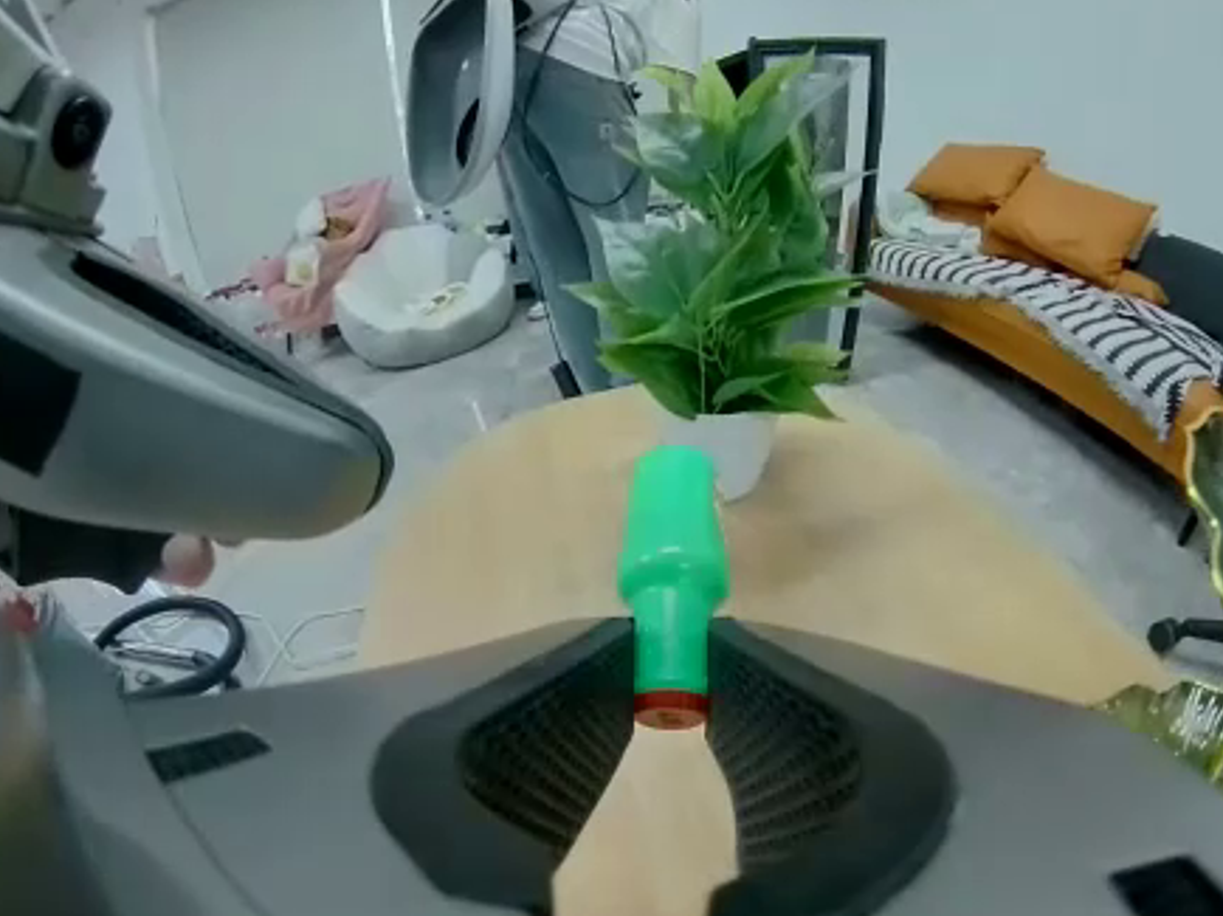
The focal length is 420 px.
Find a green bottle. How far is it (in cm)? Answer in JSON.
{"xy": [669, 539], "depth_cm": 12.3}
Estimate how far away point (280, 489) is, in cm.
6.3
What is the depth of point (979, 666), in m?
0.208
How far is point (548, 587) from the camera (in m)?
0.289
